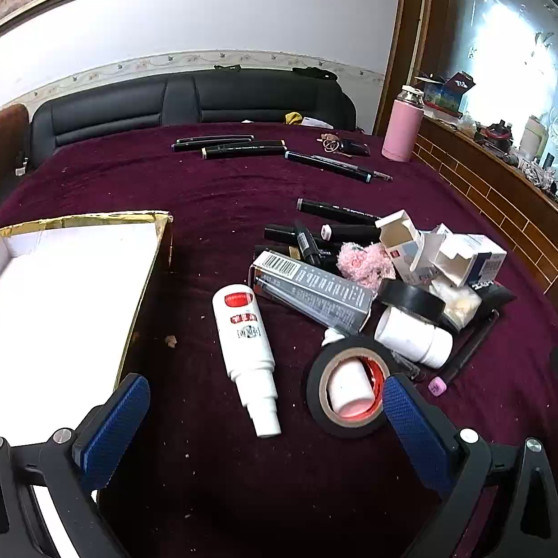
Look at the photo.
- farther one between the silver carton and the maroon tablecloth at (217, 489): silver carton
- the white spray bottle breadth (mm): 28
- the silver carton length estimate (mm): 93
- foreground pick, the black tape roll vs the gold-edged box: black tape roll
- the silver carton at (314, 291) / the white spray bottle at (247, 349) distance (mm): 67
